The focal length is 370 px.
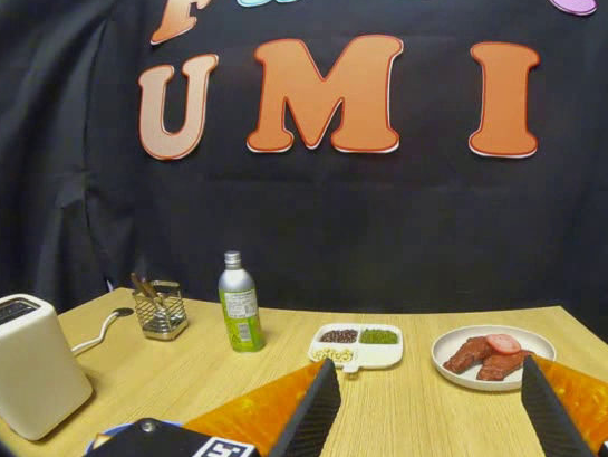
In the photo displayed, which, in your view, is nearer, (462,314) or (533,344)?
(533,344)

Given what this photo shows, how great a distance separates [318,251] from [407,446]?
0.577 m

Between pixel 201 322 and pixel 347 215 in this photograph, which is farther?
pixel 347 215

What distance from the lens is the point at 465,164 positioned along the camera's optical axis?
0.724 metres

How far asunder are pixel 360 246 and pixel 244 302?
0.340m

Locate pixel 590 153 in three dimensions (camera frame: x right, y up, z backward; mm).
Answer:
(622, 196, -612)

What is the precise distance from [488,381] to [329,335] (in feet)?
1.016

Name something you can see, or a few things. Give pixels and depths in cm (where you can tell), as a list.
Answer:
- table [421, 441]: 35.4 cm
- green-labelled bottle [240, 304]: 60.8 cm
- small divided tray [357, 346]: 59.9 cm
- toaster [18, 363]
- round plate [494, 356]: 47.2 cm
- mesh holder [160, 311]

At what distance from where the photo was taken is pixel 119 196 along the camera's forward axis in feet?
3.603

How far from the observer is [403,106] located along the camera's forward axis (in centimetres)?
74.2

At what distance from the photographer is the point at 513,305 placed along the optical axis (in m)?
0.748

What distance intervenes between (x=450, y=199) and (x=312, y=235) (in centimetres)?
33.3

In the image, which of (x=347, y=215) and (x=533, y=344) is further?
(x=347, y=215)

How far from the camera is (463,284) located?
0.778 meters

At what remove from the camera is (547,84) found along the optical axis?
61.9 cm

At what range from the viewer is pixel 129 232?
113.0cm

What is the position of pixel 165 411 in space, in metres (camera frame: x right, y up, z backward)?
(-0.221, -0.282, -0.426)

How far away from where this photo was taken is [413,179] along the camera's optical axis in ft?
2.529
